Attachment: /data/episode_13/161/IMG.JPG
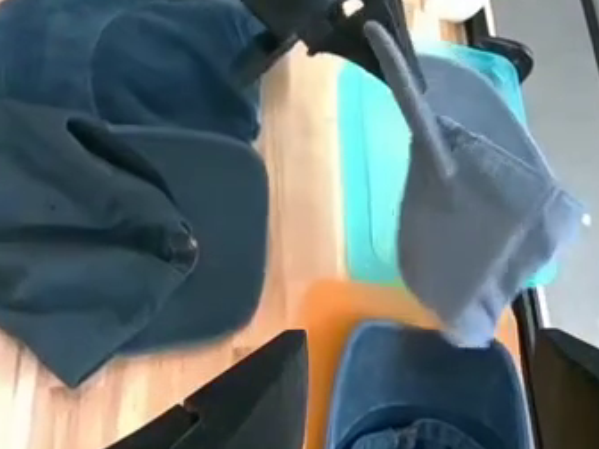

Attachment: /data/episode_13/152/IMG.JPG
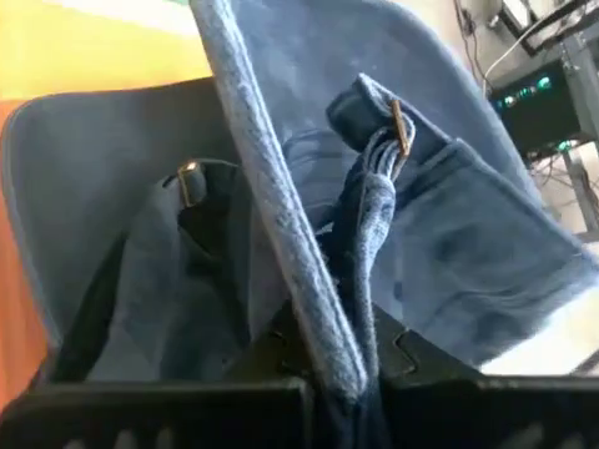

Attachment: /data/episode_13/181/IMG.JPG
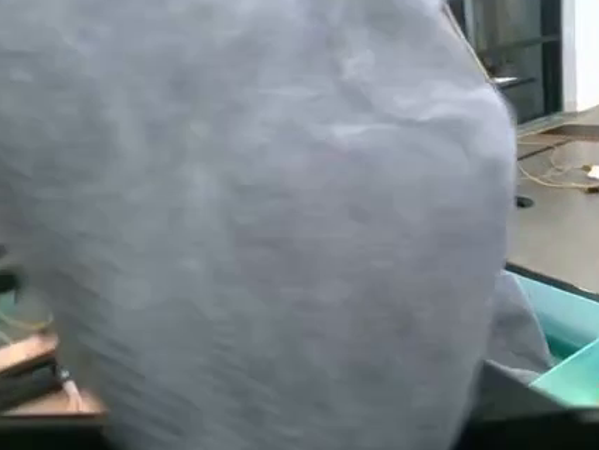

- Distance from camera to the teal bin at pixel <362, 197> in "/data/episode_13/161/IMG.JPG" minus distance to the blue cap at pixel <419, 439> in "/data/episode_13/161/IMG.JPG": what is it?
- by 14.2 cm
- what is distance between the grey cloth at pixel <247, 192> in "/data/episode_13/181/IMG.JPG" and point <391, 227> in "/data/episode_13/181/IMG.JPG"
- Roughly 1.9 cm.
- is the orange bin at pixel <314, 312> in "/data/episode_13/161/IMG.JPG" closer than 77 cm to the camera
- Yep
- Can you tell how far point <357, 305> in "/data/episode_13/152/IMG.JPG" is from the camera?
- 8.2 cm from the camera.
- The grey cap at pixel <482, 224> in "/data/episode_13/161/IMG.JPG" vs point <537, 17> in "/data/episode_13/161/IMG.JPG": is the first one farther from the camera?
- Nope
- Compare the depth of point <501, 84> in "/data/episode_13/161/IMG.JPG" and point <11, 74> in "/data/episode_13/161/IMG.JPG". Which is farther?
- Probably point <501, 84> in "/data/episode_13/161/IMG.JPG".
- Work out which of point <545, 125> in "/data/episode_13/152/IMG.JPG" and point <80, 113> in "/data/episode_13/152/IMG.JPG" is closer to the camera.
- Pretty sure it's point <80, 113> in "/data/episode_13/152/IMG.JPG".
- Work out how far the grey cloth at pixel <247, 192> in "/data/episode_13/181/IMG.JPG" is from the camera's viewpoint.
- About 5.6 cm from the camera.
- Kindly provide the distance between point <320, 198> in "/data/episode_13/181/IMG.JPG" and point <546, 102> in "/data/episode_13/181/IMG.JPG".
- About 580.0 cm, straight-line.
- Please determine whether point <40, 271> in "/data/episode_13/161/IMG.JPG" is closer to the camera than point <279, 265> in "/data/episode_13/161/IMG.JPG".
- Yep
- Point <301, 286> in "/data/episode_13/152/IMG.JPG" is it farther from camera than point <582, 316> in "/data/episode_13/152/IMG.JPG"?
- Nope
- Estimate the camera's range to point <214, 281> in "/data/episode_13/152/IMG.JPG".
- Roughly 19.9 cm from the viewpoint.
